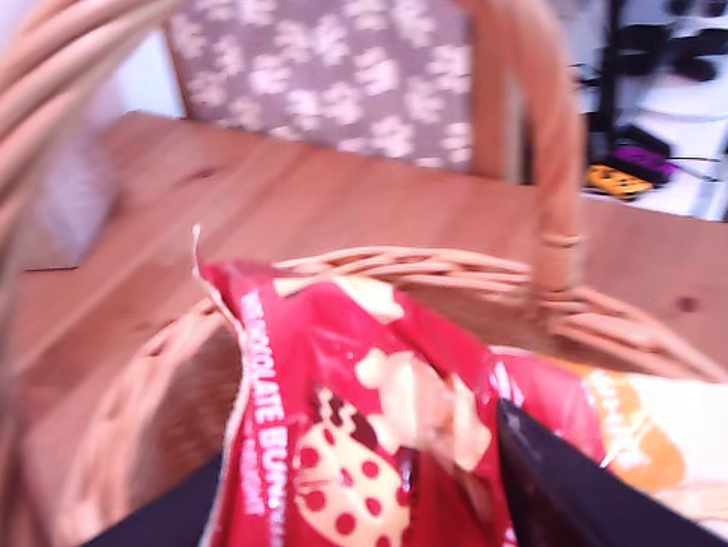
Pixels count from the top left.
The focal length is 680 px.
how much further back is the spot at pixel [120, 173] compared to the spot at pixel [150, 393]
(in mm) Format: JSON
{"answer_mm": 353}
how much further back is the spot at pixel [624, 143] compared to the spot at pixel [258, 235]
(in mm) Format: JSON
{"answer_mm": 528}
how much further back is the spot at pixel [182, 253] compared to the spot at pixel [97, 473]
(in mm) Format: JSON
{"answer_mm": 278}
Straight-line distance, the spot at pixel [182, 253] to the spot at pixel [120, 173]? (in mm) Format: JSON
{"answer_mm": 144}
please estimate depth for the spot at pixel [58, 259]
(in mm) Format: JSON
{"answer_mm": 485}
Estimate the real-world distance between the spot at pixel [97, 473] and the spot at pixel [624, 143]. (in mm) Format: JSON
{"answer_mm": 958}
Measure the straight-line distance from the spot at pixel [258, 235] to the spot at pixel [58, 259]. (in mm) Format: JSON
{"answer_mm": 142}
